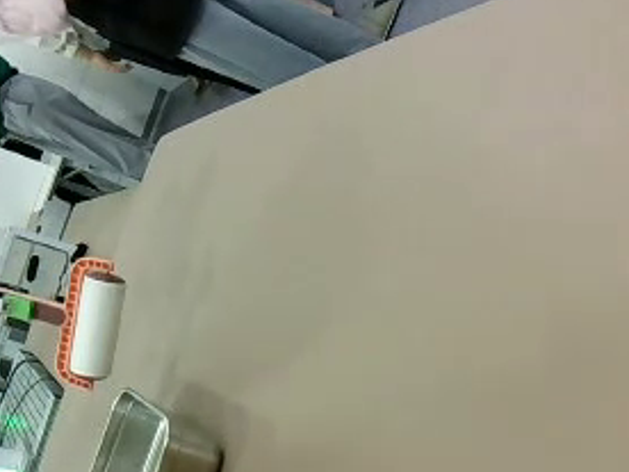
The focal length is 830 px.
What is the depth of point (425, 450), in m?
0.444
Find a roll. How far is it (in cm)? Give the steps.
Pixel: (103, 295)
Edges: (88, 376), (105, 272)
Size in the image = sqrt((105 - 88)^2 + (376 - 272)^2) = 105 px
Physical size: about 10.8 cm
Distance = focal length * physical size / size in the image = 830 * 10.8 / 105 = 85.4 cm
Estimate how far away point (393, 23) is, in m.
2.456
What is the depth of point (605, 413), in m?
0.334
